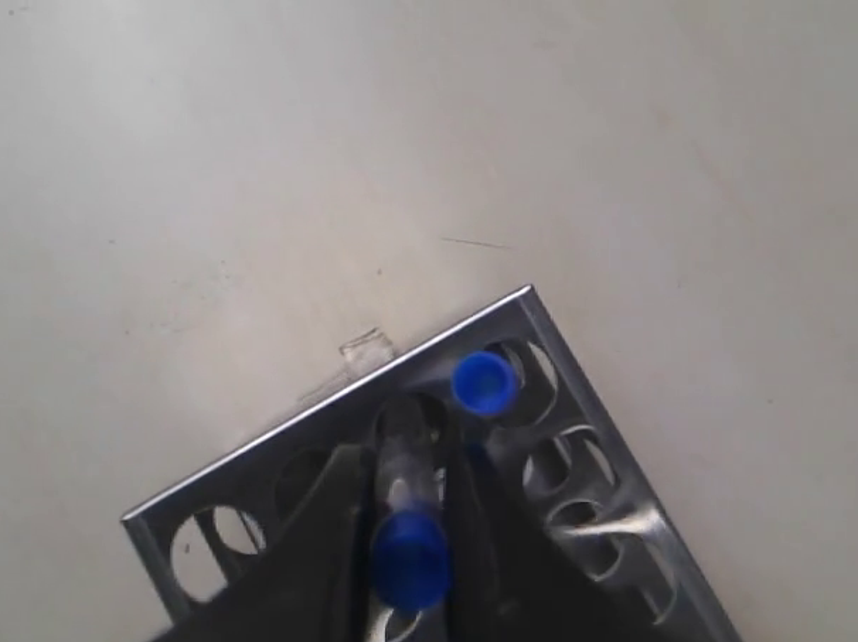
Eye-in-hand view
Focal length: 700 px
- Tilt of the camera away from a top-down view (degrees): 6
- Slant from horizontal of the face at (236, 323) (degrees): 0
